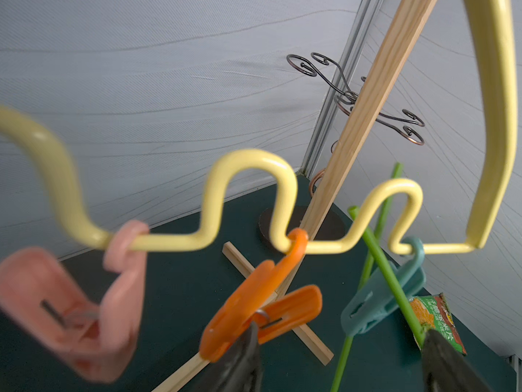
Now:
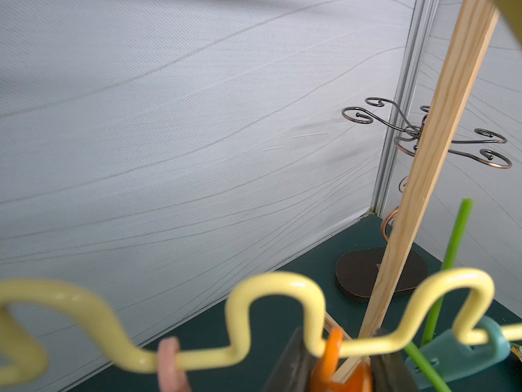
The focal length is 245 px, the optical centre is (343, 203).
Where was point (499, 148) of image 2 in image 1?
[417, 129]
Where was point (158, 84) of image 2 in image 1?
out of view
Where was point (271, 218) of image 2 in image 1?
[192, 156]
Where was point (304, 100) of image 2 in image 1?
[245, 33]
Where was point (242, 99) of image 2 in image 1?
[170, 7]
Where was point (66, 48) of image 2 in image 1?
out of view
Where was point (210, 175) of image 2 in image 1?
[118, 87]
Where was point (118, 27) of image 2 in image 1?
out of view
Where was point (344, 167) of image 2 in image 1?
[279, 120]
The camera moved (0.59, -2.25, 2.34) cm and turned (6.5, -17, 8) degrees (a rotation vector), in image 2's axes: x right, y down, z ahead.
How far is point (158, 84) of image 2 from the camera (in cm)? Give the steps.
Same point in image 1: out of view, so can't triangulate
Depth by eye ≈ 26.9 cm
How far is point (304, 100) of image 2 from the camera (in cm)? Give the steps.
Same point in image 1: (245, 33)
Lens distortion: small, but non-square pixels can throw off triangulation
Depth by eye ≈ 40.6 cm
